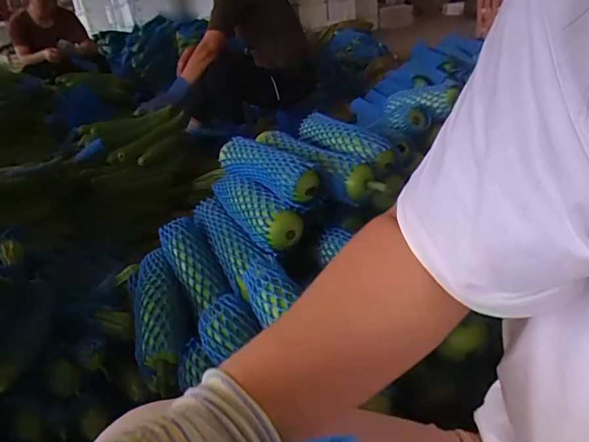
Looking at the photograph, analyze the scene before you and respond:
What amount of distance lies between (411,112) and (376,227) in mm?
524

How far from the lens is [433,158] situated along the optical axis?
256mm

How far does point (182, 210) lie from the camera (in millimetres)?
1313

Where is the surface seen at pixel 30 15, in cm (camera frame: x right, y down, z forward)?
(-125.2, -97.5, 204.0)

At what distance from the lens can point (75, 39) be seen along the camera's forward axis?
81.09 inches

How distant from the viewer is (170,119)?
144.3cm

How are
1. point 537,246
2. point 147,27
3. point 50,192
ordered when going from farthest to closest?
point 147,27
point 50,192
point 537,246

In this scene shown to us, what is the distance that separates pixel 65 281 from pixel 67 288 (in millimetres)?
35

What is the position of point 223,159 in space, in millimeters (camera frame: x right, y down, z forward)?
(-122, -106, 746)

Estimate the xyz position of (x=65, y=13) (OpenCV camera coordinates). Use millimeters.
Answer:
(-1093, -992, 2057)

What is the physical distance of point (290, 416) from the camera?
0.237 m

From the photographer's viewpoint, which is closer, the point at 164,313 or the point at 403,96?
the point at 164,313

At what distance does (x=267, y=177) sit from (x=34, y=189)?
808mm

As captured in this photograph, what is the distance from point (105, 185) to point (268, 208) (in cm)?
81.8

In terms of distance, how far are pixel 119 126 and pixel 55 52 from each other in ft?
3.472

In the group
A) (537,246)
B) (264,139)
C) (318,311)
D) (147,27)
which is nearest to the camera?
(537,246)

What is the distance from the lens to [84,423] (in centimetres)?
55.4

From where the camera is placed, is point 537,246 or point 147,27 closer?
point 537,246

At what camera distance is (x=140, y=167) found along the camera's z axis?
1.285 meters

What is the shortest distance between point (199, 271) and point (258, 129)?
176.9cm

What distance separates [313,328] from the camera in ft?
0.834

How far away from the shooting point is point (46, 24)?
2.013 m

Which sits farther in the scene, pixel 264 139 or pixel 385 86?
pixel 385 86
